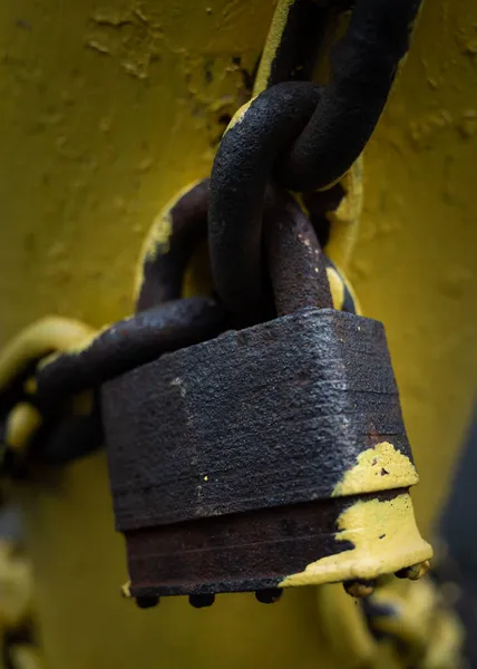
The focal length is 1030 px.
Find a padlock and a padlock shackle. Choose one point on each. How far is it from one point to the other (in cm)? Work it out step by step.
Padlock: at (266, 449), depth: about 15.3 cm
Padlock shackle: at (293, 255), depth: about 16.1 cm
Gap across the image: about 3.0 cm
Depth gap = 16.1 - 15.3 = 0.8 cm
Total distance = sqrt(gap across the image^2 + depth gap^2) = sqrt(3.0^2 + 0.8^2) = 3.1 cm
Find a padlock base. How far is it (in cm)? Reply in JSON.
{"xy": [279, 546], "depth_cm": 15.1}
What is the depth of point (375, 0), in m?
0.133
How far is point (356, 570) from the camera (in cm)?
14.3
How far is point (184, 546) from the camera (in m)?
0.166
